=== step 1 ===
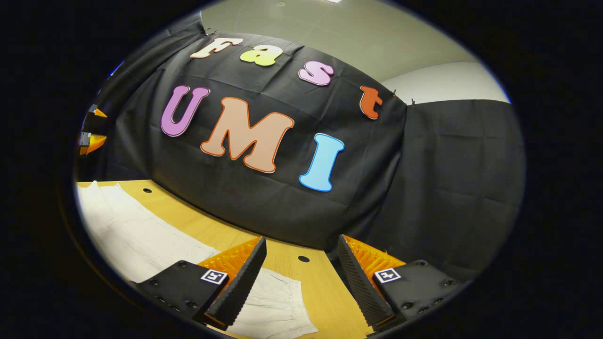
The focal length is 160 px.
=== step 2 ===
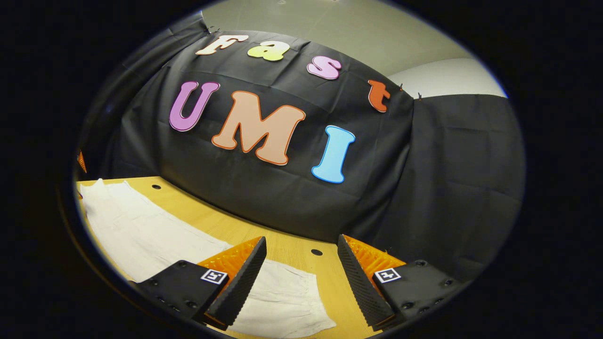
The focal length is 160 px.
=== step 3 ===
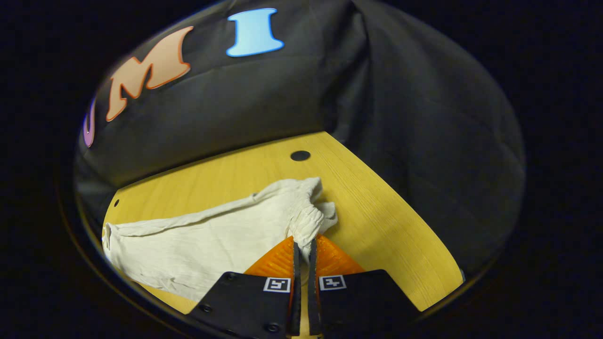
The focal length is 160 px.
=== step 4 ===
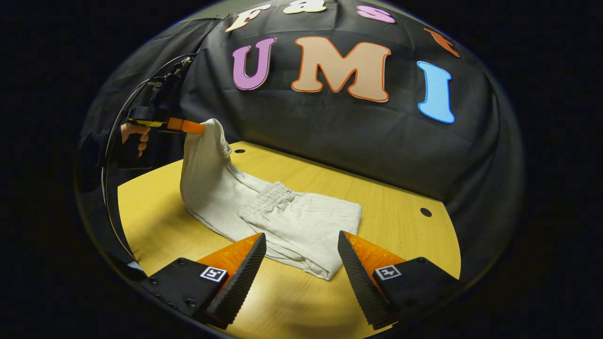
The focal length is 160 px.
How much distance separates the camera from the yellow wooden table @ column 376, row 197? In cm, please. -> 46.3 cm
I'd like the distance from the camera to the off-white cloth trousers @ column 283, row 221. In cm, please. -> 29.9 cm
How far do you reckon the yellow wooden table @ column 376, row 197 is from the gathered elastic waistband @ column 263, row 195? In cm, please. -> 36.9 cm
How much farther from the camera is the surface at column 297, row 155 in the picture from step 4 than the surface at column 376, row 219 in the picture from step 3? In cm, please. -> 46.2 cm
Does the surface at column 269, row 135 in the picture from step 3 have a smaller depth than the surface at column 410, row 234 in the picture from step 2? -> yes
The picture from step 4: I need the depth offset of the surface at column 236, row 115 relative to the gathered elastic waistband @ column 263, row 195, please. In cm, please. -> 38.0 cm
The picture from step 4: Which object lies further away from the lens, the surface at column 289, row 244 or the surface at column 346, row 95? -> the surface at column 346, row 95
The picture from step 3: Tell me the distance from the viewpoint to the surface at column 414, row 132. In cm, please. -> 45.9 cm
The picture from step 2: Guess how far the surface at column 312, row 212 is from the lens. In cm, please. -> 64.7 cm
